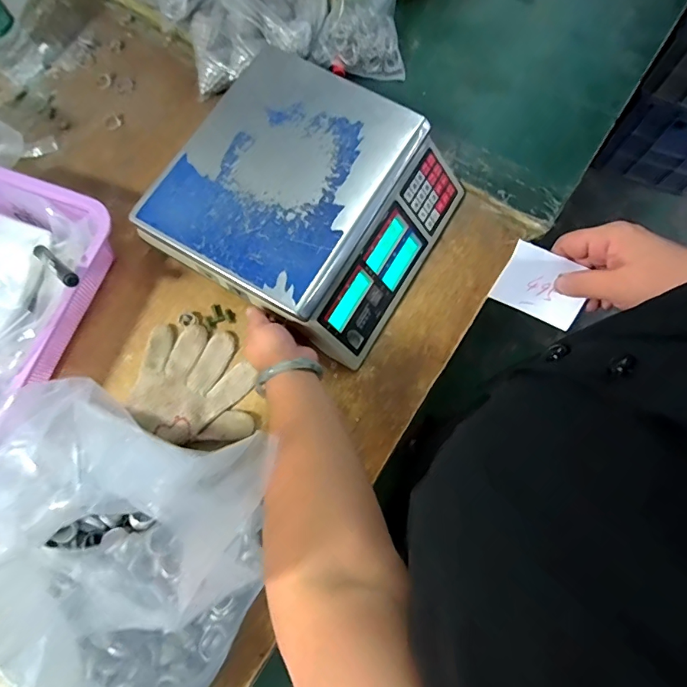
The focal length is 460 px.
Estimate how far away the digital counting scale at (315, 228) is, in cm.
54.1
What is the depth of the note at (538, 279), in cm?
37.8
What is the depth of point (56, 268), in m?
0.50
